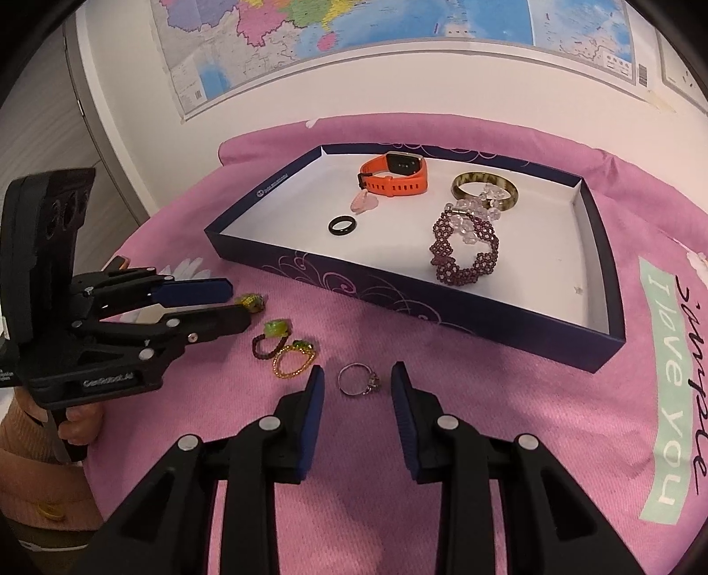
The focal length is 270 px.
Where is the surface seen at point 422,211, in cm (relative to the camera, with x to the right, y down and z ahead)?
(5.5, -6.3, 21.2)

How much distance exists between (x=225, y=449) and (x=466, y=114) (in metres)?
0.394

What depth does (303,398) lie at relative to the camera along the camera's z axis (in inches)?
3.53

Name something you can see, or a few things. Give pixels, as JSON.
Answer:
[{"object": "silver ring", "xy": [359, 381]}]

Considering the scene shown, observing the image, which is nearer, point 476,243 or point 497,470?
point 497,470

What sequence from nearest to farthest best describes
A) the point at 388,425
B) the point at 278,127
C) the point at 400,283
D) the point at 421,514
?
the point at 421,514 < the point at 388,425 < the point at 400,283 < the point at 278,127

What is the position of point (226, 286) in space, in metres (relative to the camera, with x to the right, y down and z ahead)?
(-0.091, -0.002, 0.179)

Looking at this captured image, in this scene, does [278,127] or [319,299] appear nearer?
[319,299]

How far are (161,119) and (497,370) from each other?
3.332ft

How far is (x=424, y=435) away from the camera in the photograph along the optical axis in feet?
0.230

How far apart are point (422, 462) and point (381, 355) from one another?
76mm

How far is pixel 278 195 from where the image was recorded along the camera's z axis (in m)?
0.269

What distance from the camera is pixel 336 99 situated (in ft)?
1.155

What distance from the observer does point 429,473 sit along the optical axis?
0.059 meters

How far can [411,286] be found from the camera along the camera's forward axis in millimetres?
128

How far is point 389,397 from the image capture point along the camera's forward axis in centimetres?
11.9

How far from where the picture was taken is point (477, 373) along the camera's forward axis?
0.381ft

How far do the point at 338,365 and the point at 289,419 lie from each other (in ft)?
0.190
